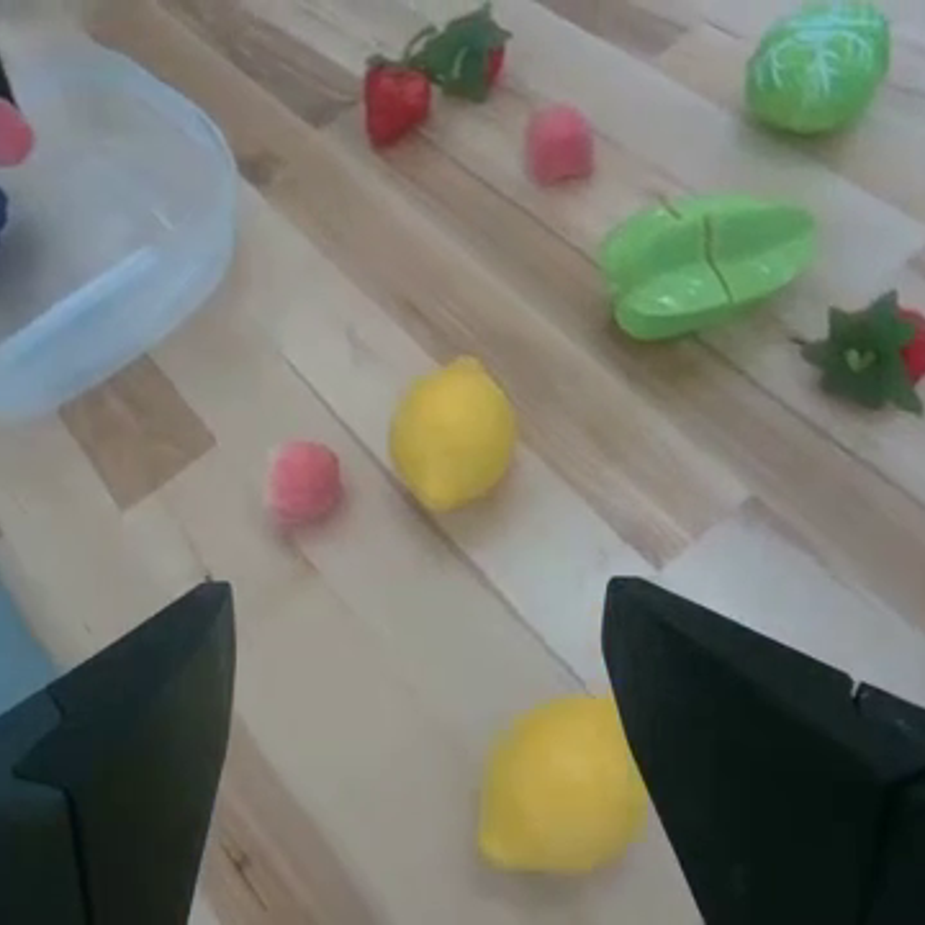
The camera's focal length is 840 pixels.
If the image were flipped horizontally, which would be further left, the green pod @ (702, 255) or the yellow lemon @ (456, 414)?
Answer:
the green pod
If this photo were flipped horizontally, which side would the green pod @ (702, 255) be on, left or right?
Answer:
left
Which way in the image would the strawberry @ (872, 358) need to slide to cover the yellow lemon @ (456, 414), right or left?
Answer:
left
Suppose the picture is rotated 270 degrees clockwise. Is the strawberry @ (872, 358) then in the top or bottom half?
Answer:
top
